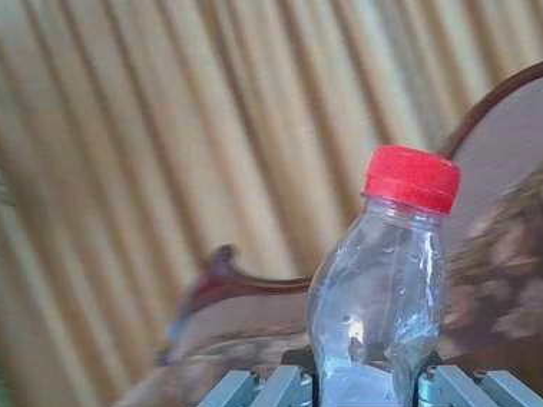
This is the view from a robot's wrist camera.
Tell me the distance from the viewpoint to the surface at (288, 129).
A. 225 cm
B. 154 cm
A
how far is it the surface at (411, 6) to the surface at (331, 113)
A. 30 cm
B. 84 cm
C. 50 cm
C
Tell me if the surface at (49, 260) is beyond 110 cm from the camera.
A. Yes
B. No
A
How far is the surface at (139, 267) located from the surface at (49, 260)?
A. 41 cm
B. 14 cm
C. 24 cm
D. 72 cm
A
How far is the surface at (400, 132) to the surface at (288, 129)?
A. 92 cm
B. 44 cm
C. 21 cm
B
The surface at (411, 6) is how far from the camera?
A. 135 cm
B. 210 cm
B
